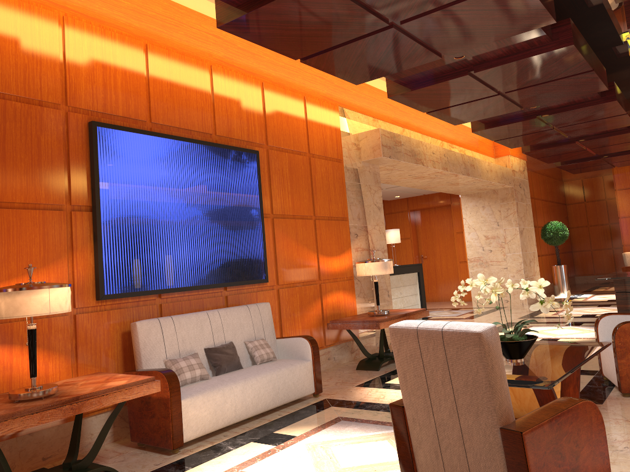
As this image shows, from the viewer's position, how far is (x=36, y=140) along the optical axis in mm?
4100

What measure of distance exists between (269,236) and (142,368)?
2221 millimetres

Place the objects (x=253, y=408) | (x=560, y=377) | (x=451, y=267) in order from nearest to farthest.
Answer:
(x=560, y=377), (x=253, y=408), (x=451, y=267)

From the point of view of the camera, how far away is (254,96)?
617 cm

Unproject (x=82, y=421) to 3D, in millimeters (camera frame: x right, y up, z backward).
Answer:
(-1773, -1587, -4161)

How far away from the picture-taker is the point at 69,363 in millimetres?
4083

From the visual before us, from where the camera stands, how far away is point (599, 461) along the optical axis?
7.44 ft

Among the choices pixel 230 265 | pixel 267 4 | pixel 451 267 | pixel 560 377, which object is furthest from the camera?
pixel 451 267

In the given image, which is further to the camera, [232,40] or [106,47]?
[232,40]

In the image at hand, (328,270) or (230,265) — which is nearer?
(230,265)

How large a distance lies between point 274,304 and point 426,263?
10.4 metres

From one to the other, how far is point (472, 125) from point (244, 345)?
588 cm

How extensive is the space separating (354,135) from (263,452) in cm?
507

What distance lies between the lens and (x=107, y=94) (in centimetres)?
465

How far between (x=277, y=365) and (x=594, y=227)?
16073mm

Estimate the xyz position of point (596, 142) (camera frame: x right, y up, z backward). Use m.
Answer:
(5.65, 1.45, -10.94)

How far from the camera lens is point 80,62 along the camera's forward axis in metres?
4.48

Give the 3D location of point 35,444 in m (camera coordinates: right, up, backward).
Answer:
(-1.98, -1.63, -3.87)

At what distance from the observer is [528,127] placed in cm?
912

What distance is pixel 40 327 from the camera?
3.95 meters

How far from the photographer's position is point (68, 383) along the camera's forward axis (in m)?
3.68

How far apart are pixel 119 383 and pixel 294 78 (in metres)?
4.48

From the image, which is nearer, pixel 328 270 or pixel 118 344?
pixel 118 344
